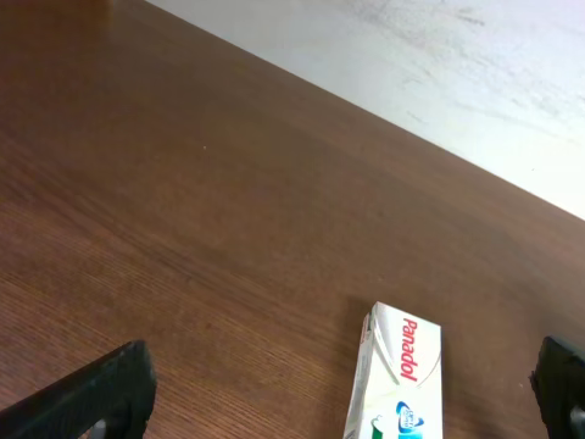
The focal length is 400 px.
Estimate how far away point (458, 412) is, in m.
0.270
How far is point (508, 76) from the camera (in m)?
0.525
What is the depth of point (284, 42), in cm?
59.2
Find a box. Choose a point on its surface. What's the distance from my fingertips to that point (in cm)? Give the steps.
Where the fingertips would meet: pixel (344, 360), depth ≈ 9.5 cm
Box: pixel (397, 384), depth ≈ 23.6 cm
Forward = object depth − fingertip depth = 23.6 − 9.5 = 14.1 cm
Right of the fingertips ≈ 3.0 cm
Down from the fingertips ≈ 6.4 cm
Straight-line distance = √(forward² + right² + down²) = √(14.1² + 3.0² + 6.4²) = 15.8 cm
